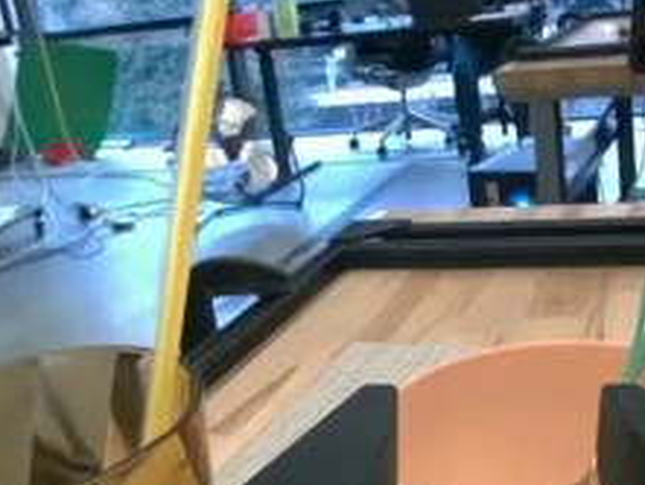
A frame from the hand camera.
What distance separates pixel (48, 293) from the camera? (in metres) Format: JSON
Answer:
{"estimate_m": 3.82}
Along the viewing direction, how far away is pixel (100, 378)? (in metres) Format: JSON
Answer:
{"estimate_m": 0.26}
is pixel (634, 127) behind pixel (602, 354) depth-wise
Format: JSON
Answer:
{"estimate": true}
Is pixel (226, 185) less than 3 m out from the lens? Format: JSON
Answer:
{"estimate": false}
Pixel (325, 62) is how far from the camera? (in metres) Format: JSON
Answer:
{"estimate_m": 4.82}
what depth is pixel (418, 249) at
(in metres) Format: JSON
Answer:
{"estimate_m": 0.81}
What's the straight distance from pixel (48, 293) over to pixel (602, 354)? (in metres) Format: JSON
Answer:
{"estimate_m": 3.62}
